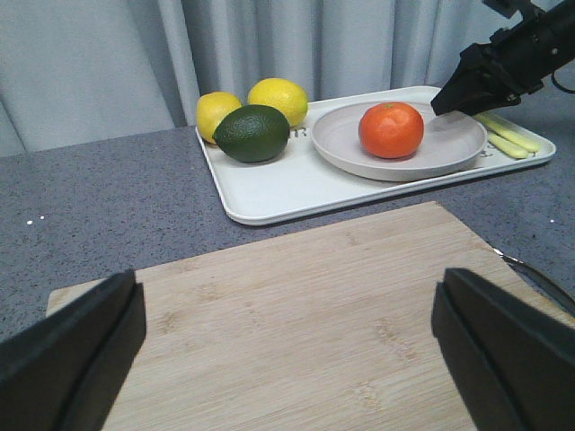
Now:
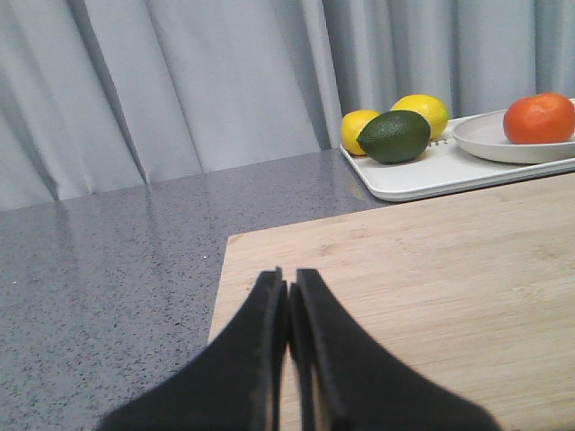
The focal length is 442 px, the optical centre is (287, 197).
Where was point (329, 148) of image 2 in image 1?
[184, 125]
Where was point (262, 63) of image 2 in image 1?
[97, 22]
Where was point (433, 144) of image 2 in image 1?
[292, 134]
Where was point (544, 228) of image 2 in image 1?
[387, 291]
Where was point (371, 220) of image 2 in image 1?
[222, 268]
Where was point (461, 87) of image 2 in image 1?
[324, 63]
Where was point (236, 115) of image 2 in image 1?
[66, 83]
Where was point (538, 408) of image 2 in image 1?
out of view
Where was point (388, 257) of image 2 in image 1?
[237, 336]
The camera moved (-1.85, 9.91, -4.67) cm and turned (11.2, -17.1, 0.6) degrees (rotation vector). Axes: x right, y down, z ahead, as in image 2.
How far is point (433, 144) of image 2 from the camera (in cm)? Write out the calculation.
Same point in image 1: (292, 134)
Lens distortion: small
Without the rotation = (292, 134) rotated by (-11.2, 17.1, -0.6) degrees = (428, 220)
Parallax in y = 220 - 144 = 76 px
Pixels from centre = 220 - 197 = 23 px
Depth = (focal length * move down - pixels from centre * move ahead) / parallax = (442 * 9.91 - 23 * (-4.67)) / 76 = (4380.22 - (-107.41)) / 76 = 4487.63 / 76 = 59.0 cm
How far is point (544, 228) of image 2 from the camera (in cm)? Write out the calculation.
Same point in image 1: (387, 291)
Lens distortion: small
Without the rotation = (387, 291) rotated by (-11.2, 17.1, -0.6) degrees = (556, 404)
Parallax in y = 404 - 228 = 176 px
Pixels from centre = 404 - 197 = 207 px
Depth = (focal length * move down - pixels from centre * move ahead) / parallax = (442 * 9.91 - 207 * (-4.67)) / 176 = (4380.22 - (-966.69)) / 176 = 5346.91 / 176 = 30.4 cm
